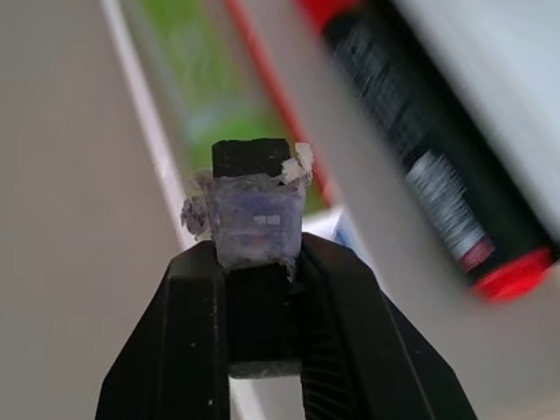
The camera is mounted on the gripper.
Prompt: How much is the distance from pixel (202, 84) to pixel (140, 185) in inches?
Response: Roughly 1.5 inches.

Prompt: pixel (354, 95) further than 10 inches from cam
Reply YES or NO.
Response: NO.

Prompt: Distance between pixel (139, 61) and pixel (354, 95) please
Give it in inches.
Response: Roughly 3.0 inches.

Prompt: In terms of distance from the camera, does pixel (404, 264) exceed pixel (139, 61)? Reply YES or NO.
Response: NO.

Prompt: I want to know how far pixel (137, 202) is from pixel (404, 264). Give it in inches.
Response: Roughly 3.3 inches.

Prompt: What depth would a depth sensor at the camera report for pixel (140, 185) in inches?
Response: Roughly 6.8 inches.

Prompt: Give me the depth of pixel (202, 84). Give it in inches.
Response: Roughly 6.9 inches.

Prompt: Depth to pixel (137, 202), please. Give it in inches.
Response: Roughly 6.7 inches.

